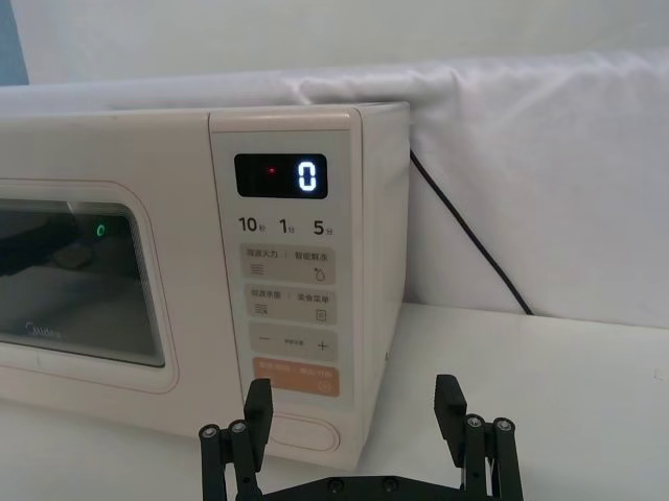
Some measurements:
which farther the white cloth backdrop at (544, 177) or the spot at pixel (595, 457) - the white cloth backdrop at (544, 177)
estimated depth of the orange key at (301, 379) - 27cm
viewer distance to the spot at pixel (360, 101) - 47cm
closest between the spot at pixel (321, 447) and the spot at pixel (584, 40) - the spot at pixel (321, 447)
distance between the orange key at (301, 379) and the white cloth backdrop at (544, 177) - 35cm
